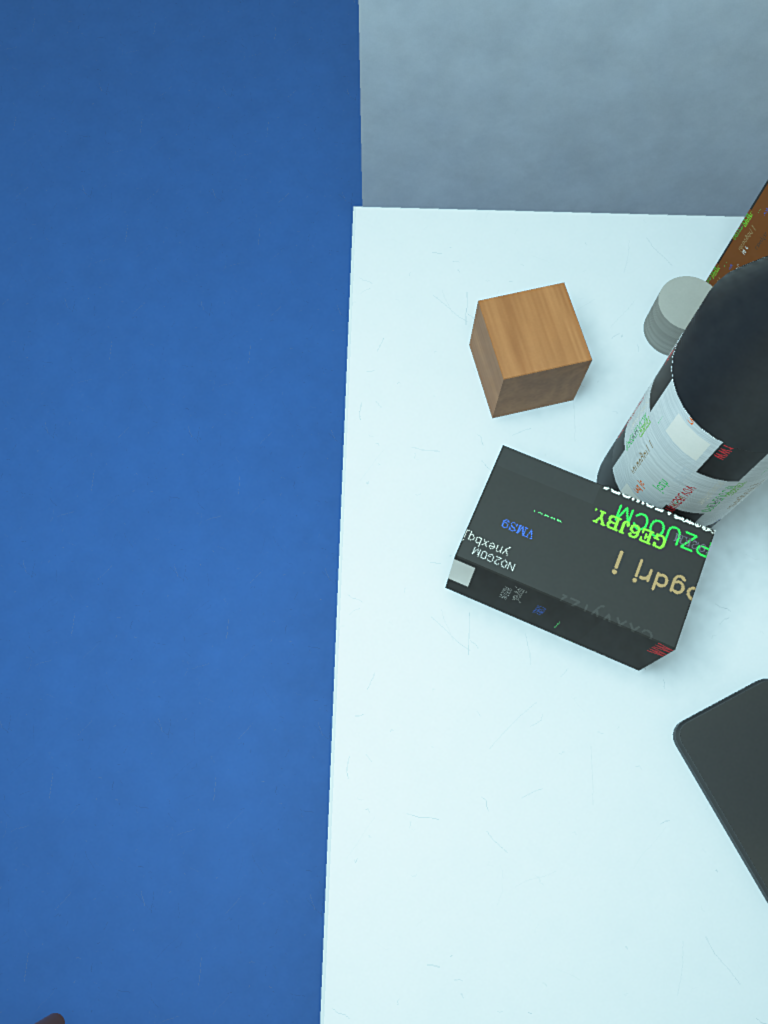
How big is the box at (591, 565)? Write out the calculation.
Real size ≈ 12.0 cm
Endpoints: (471, 517), (689, 605)
Size in pixels = sqrt((689 - 471)^2 + (605 - 517)^2) = 235 px
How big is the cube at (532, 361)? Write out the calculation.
Real size ≈ 7.3 cm
Endpoints: (517, 292), (542, 406)
Size in pixels = sqrt((542 - 517)^2 + (406 - 292)^2) = 117 px
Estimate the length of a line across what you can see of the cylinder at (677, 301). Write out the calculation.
Real size ≈ 4.8 cm
Endpoints: (650, 344), (693, 277)
Size in pixels = sqrt((693 - 650)^2 + (344 - 277)^2) = 80 px
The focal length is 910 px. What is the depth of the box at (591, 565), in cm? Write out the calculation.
Depth = focal length * real size / size in pixels = 910 * 12.0 / 235 = 46.5 cm
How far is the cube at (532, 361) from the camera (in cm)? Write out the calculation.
Depth = focal length * real size / size in pixels = 910 * 7.3 / 117 = 56.8 cm
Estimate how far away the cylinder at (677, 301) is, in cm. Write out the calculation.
Depth = focal length * real size / size in pixels = 910 * 4.8 / 80 = 54.6 cm
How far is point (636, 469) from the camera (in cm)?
48.4
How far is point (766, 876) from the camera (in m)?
0.48
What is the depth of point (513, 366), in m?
0.53
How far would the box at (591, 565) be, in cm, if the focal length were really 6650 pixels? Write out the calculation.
Depth = focal length * real size / size in pixels = 6650 * 12.0 / 235 = 339.6 cm
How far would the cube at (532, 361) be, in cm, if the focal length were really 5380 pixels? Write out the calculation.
Depth = focal length * real size / size in pixels = 5380 * 7.3 / 117 = 335.7 cm
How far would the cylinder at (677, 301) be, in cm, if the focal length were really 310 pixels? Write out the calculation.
Depth = focal length * real size / size in pixels = 310 * 4.8 / 80 = 18.6 cm
